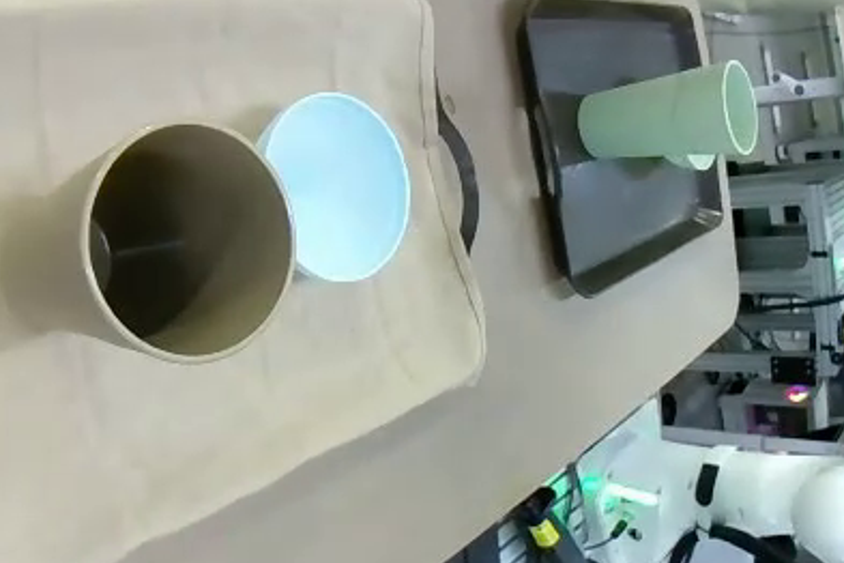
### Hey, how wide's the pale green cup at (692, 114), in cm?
Approximately 8.0 centimetres.

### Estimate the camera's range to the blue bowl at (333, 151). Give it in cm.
Approximately 44.8 centimetres.

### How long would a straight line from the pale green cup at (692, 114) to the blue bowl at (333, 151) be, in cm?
Approximately 35.7 centimetres.

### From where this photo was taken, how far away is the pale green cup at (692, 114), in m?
Approximately 0.647 metres.

